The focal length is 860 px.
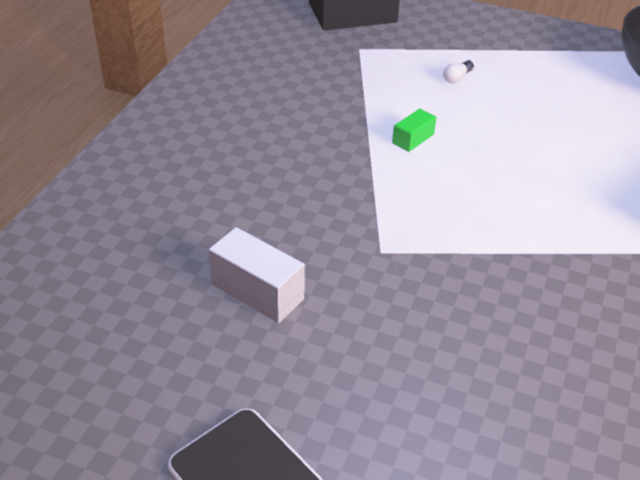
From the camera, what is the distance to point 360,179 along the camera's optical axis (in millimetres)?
849

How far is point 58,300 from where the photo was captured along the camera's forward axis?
721mm

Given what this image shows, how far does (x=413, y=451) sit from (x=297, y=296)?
0.166 meters

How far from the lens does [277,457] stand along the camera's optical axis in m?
0.605

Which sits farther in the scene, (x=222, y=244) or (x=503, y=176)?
(x=503, y=176)

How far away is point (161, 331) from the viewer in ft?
2.291

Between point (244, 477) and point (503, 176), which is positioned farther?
point (503, 176)

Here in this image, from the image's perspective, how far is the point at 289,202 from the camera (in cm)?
82.0

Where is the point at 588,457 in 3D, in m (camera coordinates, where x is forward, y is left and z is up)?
(0.620, -0.194, -0.157)

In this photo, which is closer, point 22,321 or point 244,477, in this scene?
point 244,477

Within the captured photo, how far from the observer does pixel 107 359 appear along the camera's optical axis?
67.6 centimetres

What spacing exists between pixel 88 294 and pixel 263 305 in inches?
5.96

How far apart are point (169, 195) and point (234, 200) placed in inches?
2.48

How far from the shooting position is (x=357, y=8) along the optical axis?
1052 millimetres

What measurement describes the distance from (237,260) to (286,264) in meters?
0.040

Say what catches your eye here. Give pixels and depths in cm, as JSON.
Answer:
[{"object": "block", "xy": [414, 130], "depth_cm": 86.8}, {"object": "bulb", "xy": [457, 71], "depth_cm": 96.3}]

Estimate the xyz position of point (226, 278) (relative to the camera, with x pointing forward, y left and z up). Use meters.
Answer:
(0.717, 0.078, -0.032)

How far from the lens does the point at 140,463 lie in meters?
0.608
